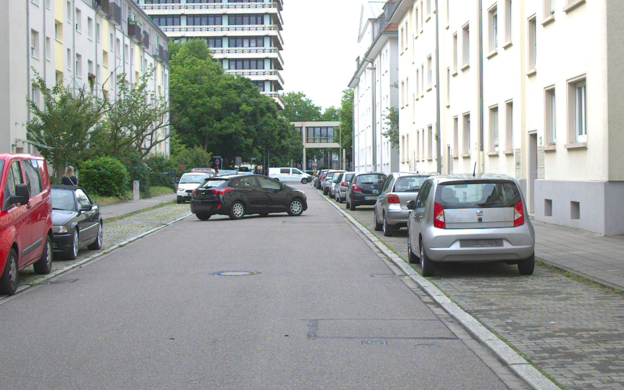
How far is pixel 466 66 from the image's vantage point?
42.8 metres

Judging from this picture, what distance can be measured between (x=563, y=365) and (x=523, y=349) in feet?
2.45

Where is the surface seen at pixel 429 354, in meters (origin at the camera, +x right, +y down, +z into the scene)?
(0.99, 1.33, 9.64)

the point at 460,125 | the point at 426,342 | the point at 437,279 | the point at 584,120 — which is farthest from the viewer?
the point at 460,125

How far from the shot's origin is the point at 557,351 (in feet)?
31.8

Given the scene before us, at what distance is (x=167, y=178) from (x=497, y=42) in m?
43.2

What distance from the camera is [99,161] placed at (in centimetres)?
5283

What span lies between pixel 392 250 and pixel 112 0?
5762 cm

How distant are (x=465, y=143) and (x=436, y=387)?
35.3 metres

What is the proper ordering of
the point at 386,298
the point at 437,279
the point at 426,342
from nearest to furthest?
the point at 426,342 < the point at 386,298 < the point at 437,279

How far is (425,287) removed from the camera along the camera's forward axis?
50.7 ft

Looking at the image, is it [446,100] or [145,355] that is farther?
[446,100]

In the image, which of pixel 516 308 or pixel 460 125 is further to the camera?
pixel 460 125

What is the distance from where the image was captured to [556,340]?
10242mm

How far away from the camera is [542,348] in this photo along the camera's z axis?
9.89 meters

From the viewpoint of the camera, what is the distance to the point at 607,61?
23.1 metres

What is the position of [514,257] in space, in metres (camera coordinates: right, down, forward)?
(2.83, 0.87, 16.06)

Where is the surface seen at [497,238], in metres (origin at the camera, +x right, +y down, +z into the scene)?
(2.59, 0.60, 16.02)

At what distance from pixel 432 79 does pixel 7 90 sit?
24578 millimetres

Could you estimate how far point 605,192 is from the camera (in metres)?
23.1

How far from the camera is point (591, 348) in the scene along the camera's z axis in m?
9.86

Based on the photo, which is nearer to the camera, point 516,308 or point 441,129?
point 516,308

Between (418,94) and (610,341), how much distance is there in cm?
5347
